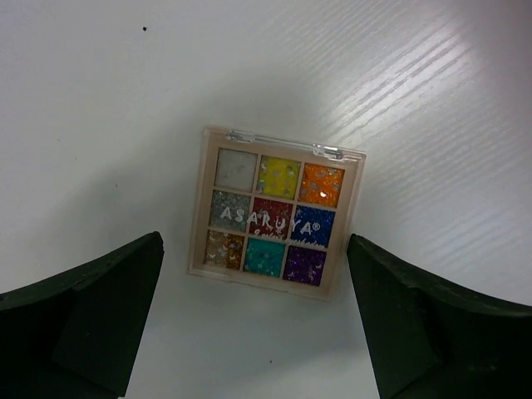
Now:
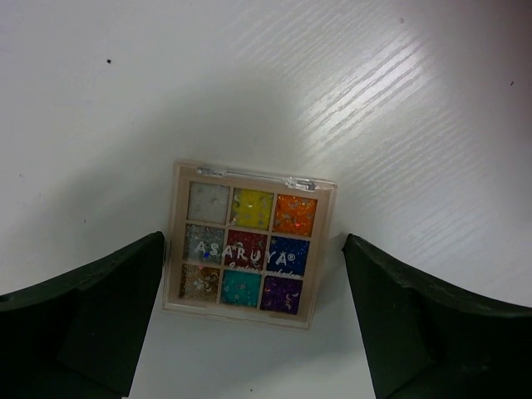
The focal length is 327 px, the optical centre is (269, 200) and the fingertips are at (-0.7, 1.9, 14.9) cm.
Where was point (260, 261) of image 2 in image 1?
[284, 230]
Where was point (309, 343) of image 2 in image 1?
[330, 317]
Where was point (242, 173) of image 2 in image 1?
[270, 140]
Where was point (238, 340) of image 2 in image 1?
[259, 309]
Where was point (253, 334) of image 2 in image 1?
[274, 304]
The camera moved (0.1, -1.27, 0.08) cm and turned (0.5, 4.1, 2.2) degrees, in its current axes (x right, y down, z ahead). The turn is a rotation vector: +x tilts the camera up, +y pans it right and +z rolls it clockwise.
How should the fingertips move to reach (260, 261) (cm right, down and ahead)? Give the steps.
Match in image 1: (284, 230)
Lens distortion: small
Without the rotation = (284, 230) rotated by (-0.5, -4.1, -2.2) degrees = (262, 233)
Disparity in y = 233 - 261 = -28 px
Pixels from centre = 233 - 200 = 33 px
Depth = (focal length × move down - pixels from centre × move ahead) / disparity = (327 × (-1.27) - 33 × 0.08) / (-28) = (-415.29 - 2.64) / (-28) = -417.93 / (-28) = 14.9 cm
Right of the camera = (x - centre x) × depth / focal length = (260 - 269) × 14.9 / 327 = -0.4 cm
Down from the camera = (y - centre y) × depth / focal length = (261 - 200) × 14.9 / 327 = 2.8 cm
Offset = (right, down, depth) - fingertips = (-0.4, 2.8, 14.9) - (-0.7, 1.9, 14.9) = (0.3, 0.9, 0.0) cm
Between the fingers? yes
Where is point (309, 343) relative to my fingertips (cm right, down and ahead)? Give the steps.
Match in image 1: (330, 317)
Lens distortion: small
Without the rotation = (330, 317) rotated by (-0.5, -4.1, -2.2) degrees = (311, 317)
Disparity in y = 317 - 343 = -26 px
Pixels from centre = 317 - 200 = 117 px
Depth = (focal length × move down - pixels from centre × move ahead) / disparity = (327 × (-1.27) - 117 × 0.08) / (-26) = (-415.29 - 9.36) / (-26) = -424.65 / (-26) = 16.3 cm
Right of the camera = (x - centre x) × depth / focal length = (309 - 269) × 16.3 / 327 = 2.0 cm
Down from the camera = (y - centre y) × depth / focal length = (343 - 200) × 16.3 / 327 = 7.1 cm
Offset = (right, down, depth) - fingertips = (2.0, 7.1, 16.3) - (-0.7, 1.9, 14.9) = (2.7, 5.2, 1.4) cm
Between the fingers? no
